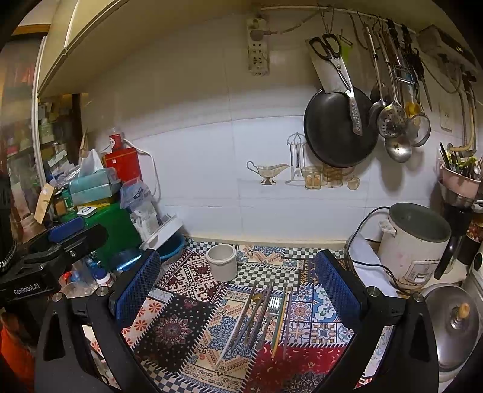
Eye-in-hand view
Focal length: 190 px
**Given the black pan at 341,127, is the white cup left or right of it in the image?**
left

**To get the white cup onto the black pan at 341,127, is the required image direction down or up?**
up

